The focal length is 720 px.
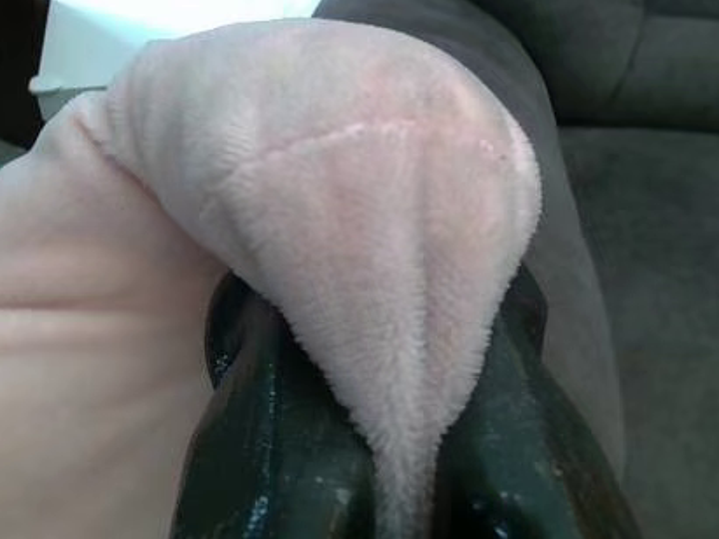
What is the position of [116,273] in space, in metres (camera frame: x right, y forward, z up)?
(-0.038, 0.107, -0.001)

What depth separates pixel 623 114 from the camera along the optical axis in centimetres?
80.1

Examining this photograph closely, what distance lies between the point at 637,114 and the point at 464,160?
0.813 meters

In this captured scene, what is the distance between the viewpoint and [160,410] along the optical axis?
11.0cm

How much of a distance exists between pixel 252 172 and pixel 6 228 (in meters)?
0.065

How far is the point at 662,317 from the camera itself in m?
0.556

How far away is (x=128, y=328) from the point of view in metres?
0.110

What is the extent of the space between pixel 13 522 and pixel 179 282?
45mm

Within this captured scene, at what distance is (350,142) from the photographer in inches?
2.42

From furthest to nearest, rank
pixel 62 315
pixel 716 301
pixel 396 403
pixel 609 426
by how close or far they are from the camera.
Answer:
pixel 716 301 > pixel 609 426 > pixel 62 315 > pixel 396 403

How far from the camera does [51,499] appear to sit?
0.107 m

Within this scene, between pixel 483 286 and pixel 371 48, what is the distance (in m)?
0.029

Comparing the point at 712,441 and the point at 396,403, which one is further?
the point at 712,441

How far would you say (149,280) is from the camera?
0.353 ft

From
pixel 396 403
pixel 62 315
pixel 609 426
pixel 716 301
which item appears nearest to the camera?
pixel 396 403

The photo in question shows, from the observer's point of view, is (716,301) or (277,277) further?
(716,301)

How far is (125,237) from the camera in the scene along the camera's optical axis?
0.344ft

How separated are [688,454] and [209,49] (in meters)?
0.491

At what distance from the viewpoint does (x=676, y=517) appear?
0.472m

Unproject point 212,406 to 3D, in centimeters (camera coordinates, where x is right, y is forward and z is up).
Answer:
(-1.3, 6.4, -1.2)

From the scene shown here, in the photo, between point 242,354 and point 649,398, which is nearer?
point 242,354

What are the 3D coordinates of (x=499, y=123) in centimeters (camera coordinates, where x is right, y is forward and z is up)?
(1.4, 7.0, 1.5)
